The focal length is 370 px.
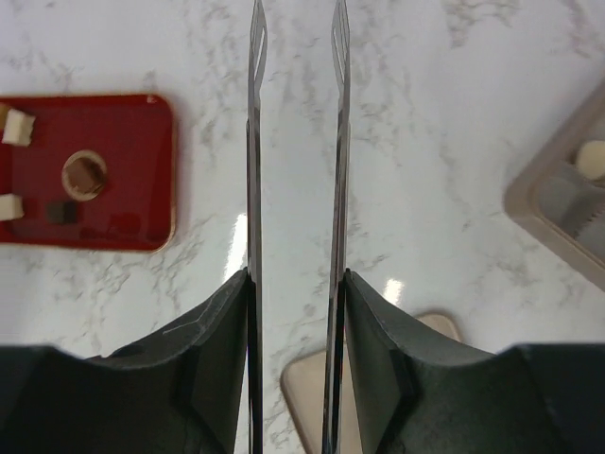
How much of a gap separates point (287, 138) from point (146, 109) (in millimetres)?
162

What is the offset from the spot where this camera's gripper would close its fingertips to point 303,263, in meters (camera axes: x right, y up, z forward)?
(0.005, -0.015, 0.228)

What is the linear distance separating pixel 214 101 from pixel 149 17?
4.77 inches

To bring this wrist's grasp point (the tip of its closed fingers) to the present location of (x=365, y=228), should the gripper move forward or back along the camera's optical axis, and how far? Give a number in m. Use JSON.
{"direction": "forward", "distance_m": 0.217}

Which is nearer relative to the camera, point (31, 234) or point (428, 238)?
point (428, 238)

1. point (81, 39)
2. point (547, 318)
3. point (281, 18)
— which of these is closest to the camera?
point (547, 318)

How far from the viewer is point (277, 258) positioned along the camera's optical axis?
1.251ft

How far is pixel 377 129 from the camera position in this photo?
36.2 centimetres

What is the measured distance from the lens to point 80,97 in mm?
400

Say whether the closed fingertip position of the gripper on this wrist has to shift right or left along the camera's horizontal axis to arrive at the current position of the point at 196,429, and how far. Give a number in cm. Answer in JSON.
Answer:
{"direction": "left", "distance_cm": 1.8}

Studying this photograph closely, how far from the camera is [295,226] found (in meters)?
0.377

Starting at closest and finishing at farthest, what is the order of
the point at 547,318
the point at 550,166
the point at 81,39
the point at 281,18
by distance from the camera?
the point at 550,166 → the point at 547,318 → the point at 281,18 → the point at 81,39

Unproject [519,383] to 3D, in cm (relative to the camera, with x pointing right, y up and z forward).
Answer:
(2.2, -1.6, 3.7)

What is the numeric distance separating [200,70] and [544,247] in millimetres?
384

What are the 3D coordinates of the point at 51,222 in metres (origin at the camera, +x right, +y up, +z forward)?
(-0.276, 0.006, 0.405)

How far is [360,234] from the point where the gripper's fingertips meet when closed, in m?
0.227

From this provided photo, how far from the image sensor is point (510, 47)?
341 mm

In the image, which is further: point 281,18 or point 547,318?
point 281,18

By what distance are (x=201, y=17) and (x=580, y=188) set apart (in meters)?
0.401

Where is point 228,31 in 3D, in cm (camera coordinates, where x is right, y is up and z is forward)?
(-7.6, 20.6, 38.5)

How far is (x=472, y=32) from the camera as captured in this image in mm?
346

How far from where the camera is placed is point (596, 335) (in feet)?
1.097

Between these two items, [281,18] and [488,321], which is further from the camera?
[281,18]

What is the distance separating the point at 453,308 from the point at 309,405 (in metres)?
0.174

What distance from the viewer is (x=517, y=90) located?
341 mm

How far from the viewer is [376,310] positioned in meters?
0.101

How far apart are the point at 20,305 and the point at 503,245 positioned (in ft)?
1.759
